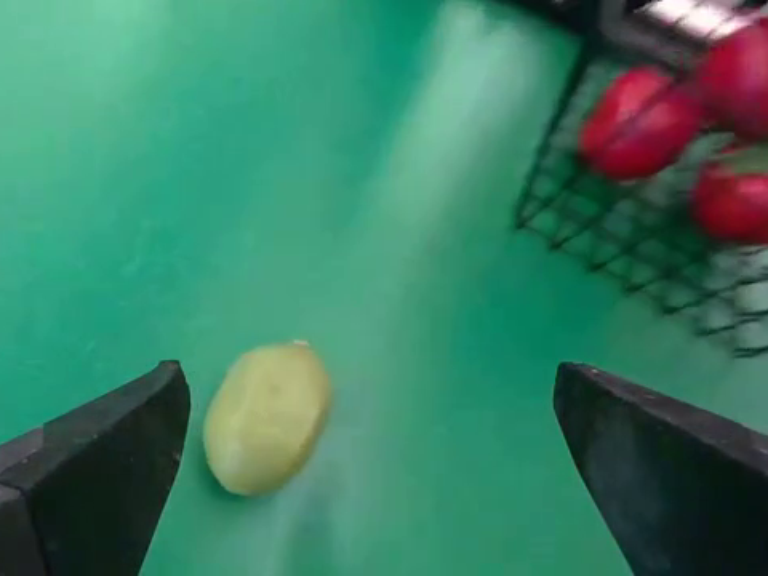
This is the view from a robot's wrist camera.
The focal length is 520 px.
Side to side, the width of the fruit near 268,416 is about 4.0 cm.
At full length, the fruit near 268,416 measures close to 6.0 cm.
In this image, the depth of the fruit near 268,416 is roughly 17.7 cm.
